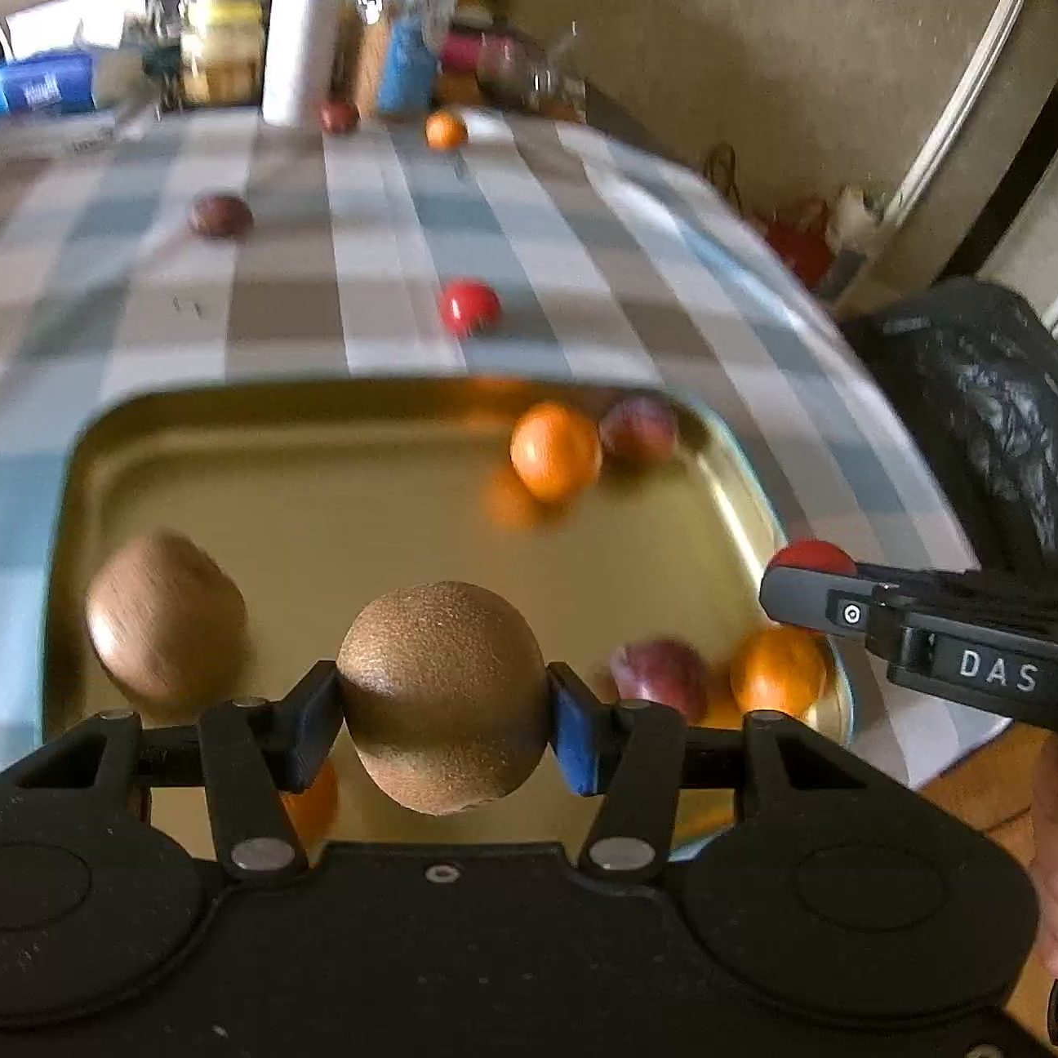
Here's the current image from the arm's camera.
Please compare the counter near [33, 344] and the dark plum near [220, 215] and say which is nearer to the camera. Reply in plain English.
In this photo, of the counter near [33, 344] and the dark plum near [220, 215], the one closer to the camera is the counter.
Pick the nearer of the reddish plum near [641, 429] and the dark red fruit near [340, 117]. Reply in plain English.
Looking at the reddish plum near [641, 429] and the dark red fruit near [340, 117], what sits nearer the lens is the reddish plum.
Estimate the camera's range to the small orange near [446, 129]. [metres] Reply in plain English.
The small orange near [446, 129] is at a depth of 0.466 m.
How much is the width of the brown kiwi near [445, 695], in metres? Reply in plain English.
The span of the brown kiwi near [445, 695] from edge to edge is 0.045 m.
